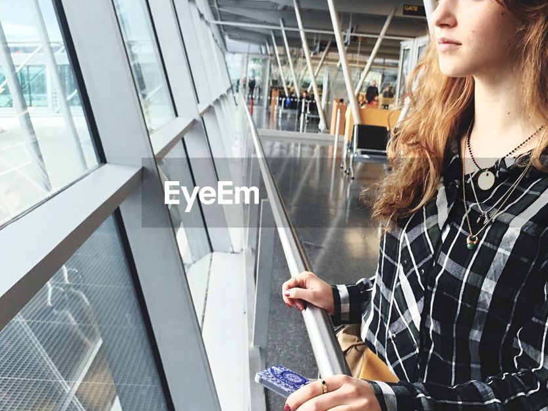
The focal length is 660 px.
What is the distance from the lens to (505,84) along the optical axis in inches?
46.6

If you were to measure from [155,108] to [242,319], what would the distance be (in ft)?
6.62

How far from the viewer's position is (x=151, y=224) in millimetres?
2558

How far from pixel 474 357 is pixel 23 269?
31.9 inches

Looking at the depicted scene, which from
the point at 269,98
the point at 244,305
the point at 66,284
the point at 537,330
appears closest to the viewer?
the point at 537,330

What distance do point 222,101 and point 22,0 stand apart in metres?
13.7

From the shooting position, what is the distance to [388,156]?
61.3 inches

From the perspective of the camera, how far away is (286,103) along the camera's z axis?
41.5 meters

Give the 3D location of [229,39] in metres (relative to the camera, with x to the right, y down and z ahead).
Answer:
(-3.66, -13.70, 53.77)

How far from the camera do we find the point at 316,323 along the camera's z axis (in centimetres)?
102

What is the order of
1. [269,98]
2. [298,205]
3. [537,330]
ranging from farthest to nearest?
[269,98] → [298,205] → [537,330]

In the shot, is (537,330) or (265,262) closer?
(537,330)

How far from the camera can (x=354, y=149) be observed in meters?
10.9

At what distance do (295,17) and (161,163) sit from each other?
24.7 metres

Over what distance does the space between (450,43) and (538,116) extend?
198mm

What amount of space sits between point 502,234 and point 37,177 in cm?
152

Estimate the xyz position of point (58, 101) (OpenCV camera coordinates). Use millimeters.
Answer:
(-834, -401, 2524)

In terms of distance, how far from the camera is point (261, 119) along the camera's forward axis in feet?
88.5

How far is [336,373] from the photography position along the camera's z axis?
34.9 inches

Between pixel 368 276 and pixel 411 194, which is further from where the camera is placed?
pixel 368 276

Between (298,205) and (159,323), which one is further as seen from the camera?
(298,205)

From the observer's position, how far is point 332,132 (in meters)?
21.7

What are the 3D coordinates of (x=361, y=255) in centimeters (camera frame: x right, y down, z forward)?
(77, 44, 581)
